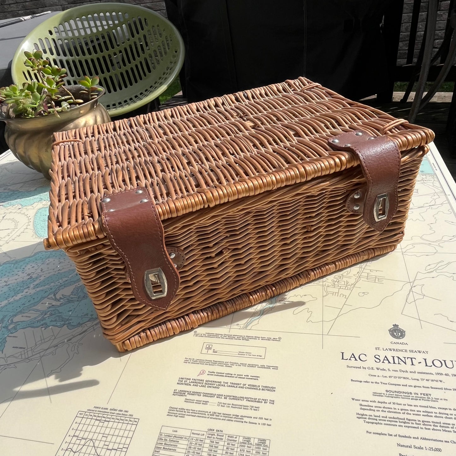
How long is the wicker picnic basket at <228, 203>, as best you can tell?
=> 40.2 centimetres.
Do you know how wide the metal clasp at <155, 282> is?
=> 2.0 centimetres.
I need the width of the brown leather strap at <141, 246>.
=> 4.5 centimetres.
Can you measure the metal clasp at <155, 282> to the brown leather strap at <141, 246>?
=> 4.8 centimetres.
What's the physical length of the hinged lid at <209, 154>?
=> 40.8 centimetres.
